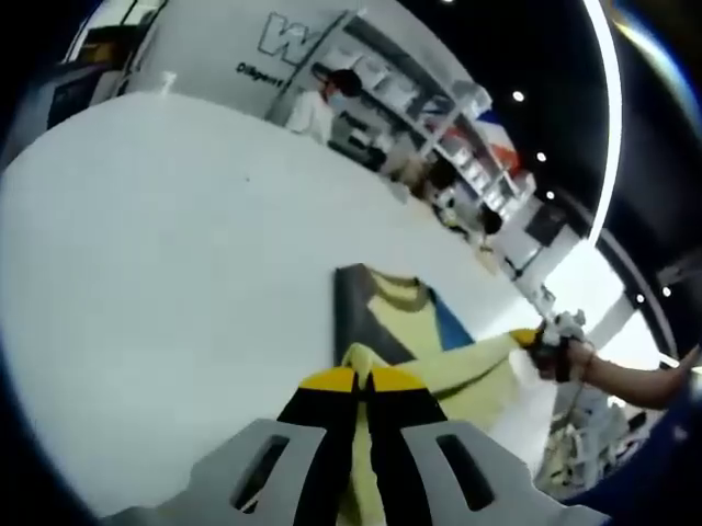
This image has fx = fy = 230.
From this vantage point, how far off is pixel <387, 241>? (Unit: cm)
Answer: 49.4
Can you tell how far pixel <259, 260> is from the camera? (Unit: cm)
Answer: 23.0
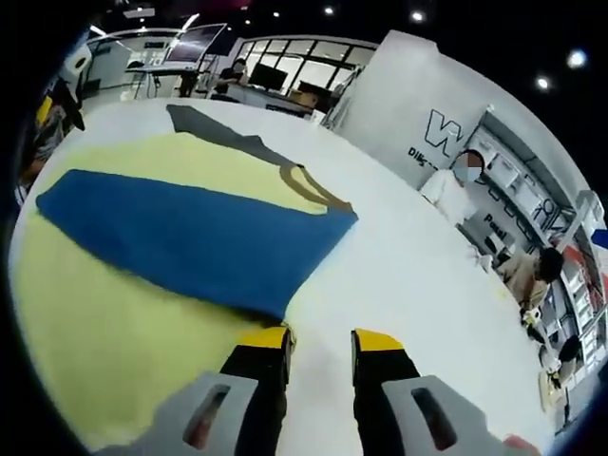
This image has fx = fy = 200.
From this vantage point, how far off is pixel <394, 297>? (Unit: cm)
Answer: 20.9
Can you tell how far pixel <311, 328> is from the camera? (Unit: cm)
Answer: 14.0
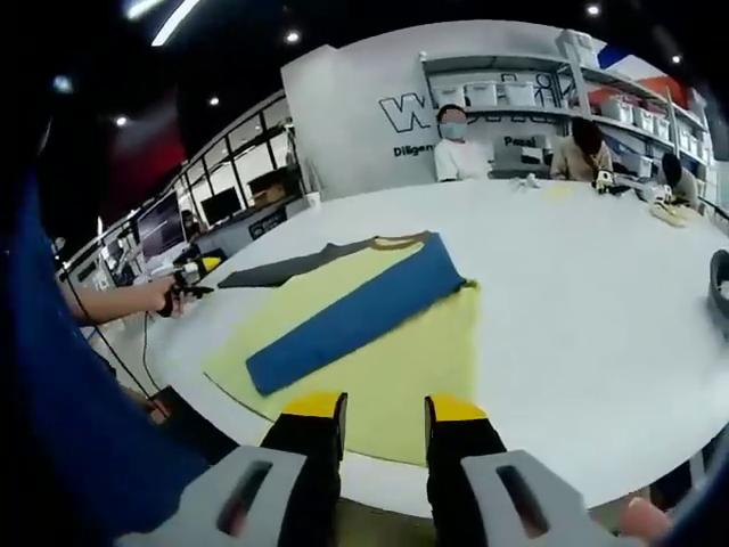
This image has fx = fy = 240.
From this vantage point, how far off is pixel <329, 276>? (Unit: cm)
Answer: 45.6
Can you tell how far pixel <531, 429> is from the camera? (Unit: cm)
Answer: 14.0
